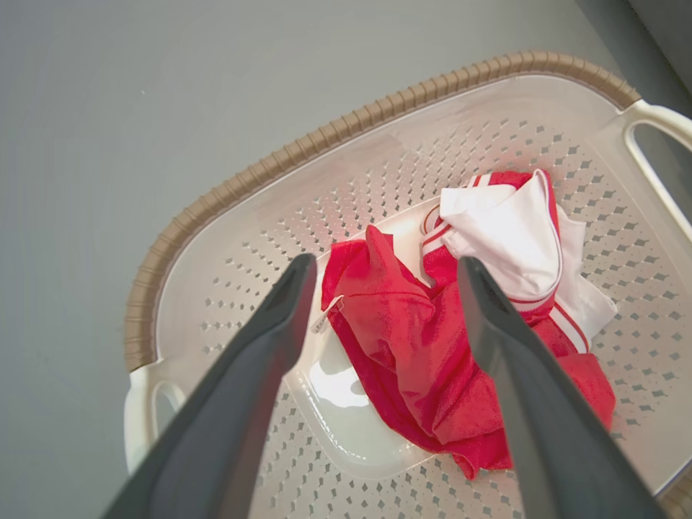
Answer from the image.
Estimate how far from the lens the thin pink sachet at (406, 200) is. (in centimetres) Thin pink sachet not visible.
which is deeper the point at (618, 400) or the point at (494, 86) point at (618, 400)
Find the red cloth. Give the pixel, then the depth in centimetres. (420, 352), 23.7 cm
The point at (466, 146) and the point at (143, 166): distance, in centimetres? 29.9
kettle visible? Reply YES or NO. NO.
